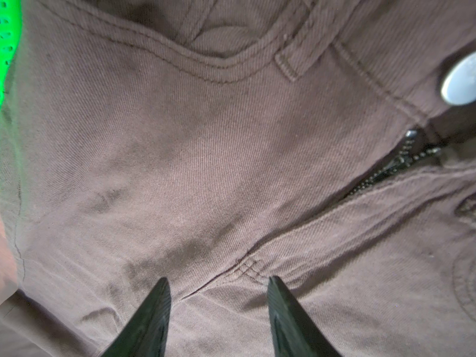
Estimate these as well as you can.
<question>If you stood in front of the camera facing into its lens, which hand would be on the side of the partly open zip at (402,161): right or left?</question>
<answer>Left.</answer>
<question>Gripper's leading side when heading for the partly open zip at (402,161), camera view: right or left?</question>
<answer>Right.</answer>
